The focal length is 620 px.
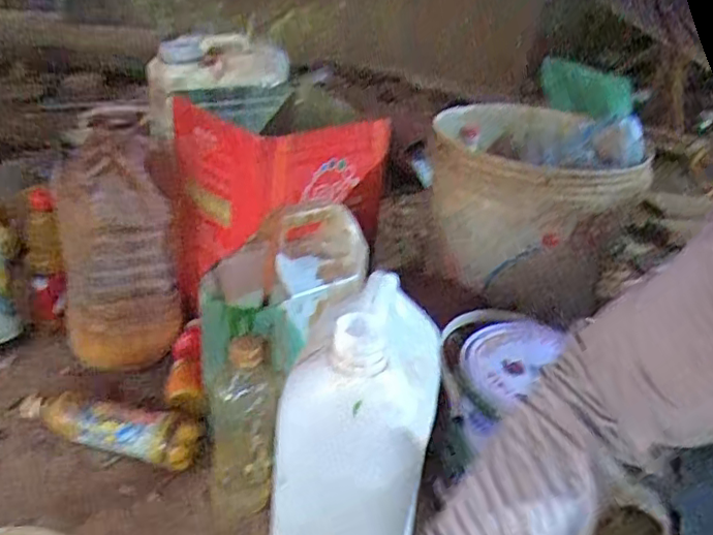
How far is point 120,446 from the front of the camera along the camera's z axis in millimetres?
713

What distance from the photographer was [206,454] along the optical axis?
0.733 m

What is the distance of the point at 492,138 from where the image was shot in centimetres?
93.2

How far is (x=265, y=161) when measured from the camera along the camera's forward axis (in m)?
0.770

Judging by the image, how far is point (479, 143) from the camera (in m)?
0.920

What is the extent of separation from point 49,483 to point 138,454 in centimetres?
9.7

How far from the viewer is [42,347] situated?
90.1 cm

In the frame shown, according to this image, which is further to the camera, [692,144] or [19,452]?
[692,144]

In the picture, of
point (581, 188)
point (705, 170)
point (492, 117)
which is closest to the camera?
point (581, 188)

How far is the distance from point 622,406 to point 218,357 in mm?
404

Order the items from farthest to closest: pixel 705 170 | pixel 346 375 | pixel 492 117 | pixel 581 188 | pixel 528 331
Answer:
pixel 705 170, pixel 492 117, pixel 581 188, pixel 528 331, pixel 346 375

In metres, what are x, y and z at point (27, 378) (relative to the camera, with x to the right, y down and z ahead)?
(-0.435, 0.147, 0.825)

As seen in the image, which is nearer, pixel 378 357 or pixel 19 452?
pixel 378 357

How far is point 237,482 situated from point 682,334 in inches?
19.56

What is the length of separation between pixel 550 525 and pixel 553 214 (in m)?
0.515

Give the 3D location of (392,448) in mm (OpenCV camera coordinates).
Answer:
(27, 140, 480)

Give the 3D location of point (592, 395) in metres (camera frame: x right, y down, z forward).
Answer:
(0.134, 0.072, 0.353)

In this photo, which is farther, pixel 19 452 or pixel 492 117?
pixel 492 117

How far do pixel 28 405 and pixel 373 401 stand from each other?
513 mm

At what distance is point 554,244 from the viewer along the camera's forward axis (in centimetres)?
80.7

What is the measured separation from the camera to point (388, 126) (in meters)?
0.834

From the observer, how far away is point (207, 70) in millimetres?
1107

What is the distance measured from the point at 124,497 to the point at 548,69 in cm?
144.5
